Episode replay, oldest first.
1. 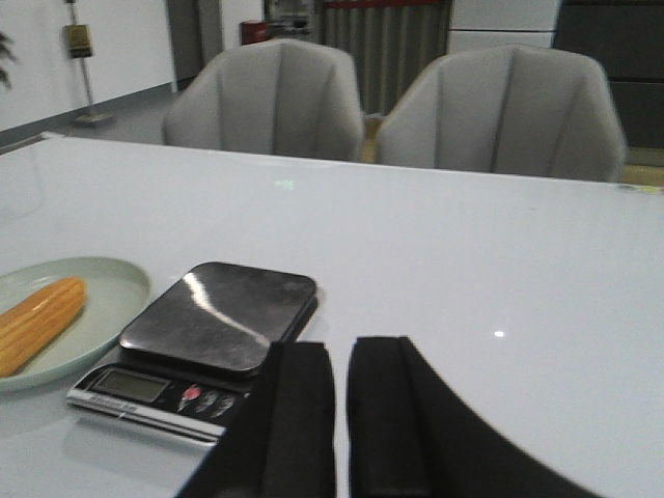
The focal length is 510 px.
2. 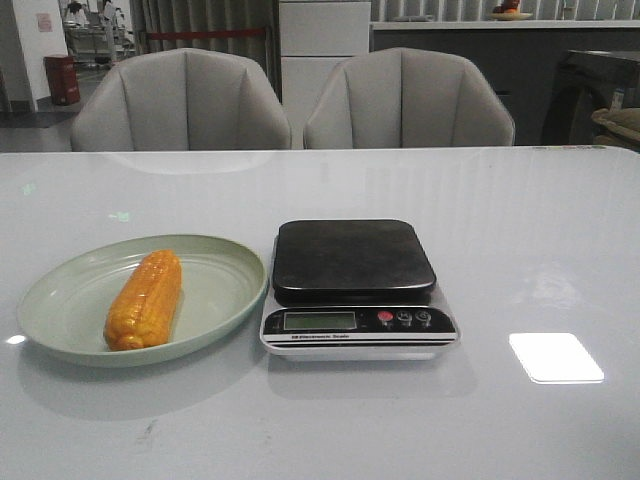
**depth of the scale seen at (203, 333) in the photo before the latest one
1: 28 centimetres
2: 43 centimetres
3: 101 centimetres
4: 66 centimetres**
2

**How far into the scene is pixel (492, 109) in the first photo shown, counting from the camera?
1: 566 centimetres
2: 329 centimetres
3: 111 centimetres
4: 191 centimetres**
3

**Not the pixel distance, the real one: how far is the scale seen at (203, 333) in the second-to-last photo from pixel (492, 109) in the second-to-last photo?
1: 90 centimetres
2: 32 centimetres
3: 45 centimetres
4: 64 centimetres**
1

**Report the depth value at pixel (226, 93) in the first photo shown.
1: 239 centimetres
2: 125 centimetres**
2

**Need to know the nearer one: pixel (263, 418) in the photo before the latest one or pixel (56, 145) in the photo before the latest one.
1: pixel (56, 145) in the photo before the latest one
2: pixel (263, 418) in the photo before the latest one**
2

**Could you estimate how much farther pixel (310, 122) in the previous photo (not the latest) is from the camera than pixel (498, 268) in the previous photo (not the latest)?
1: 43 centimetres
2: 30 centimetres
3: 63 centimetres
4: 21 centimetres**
3

